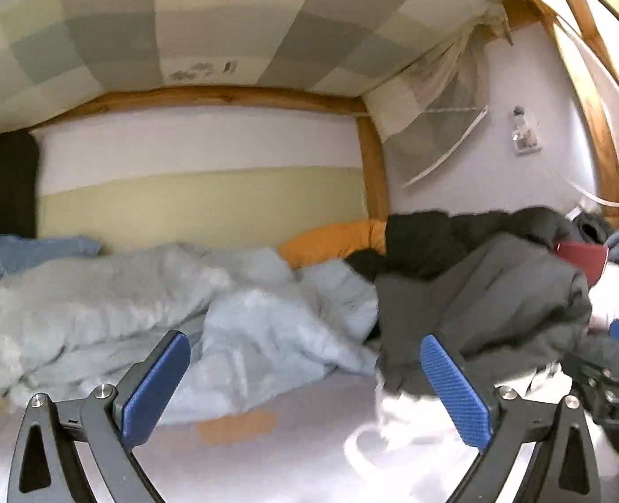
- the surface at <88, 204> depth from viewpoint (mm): 748
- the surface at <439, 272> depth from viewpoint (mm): 508
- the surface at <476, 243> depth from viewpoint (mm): 544
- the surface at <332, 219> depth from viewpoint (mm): 1162
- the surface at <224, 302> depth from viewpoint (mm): 572
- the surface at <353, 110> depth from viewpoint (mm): 1147
